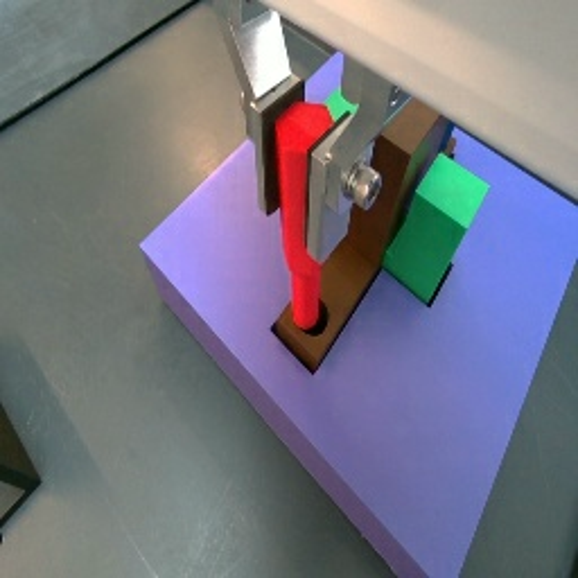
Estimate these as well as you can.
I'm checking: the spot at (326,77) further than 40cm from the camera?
No.
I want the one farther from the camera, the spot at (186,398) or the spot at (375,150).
The spot at (186,398).
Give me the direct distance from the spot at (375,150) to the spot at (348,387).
9.7cm.
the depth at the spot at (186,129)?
36.1cm.
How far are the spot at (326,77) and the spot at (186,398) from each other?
22.9cm.
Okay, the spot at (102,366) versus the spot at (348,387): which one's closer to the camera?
The spot at (348,387).
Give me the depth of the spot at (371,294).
22.5cm.
